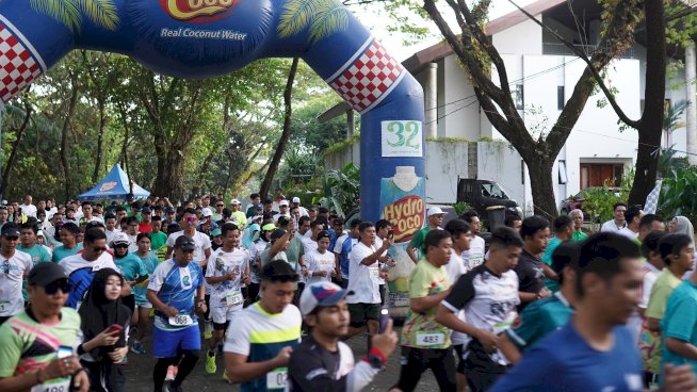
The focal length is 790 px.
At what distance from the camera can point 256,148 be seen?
167 feet

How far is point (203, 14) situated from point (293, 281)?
784 centimetres

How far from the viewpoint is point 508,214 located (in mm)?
11276

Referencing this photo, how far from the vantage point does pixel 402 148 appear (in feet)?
41.3

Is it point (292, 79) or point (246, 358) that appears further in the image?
point (292, 79)

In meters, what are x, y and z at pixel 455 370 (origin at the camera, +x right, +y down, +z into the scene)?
(0.96, 1.55, 7.03)

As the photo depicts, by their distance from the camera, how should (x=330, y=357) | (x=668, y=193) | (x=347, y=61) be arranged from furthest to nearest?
(x=668, y=193), (x=347, y=61), (x=330, y=357)

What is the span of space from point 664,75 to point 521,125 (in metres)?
2.84

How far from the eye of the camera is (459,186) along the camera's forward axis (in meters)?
24.9

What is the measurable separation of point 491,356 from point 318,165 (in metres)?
28.0

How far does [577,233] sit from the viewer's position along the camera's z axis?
33.0ft

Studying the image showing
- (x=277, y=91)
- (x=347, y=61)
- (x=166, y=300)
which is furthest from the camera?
(x=277, y=91)

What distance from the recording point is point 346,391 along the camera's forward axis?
3.72 m

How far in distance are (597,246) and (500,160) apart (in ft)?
87.8

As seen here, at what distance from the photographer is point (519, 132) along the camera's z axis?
15.2 m

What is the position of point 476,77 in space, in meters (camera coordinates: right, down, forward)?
(2.45, -2.27, 15.13)

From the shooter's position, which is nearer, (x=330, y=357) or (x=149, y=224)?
(x=330, y=357)

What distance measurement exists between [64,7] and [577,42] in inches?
1010

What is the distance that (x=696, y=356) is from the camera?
14.7 ft

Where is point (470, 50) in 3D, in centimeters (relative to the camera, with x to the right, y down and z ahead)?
(238, -284, 1546)

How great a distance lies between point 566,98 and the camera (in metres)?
30.2

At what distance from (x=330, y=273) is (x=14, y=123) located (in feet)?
112
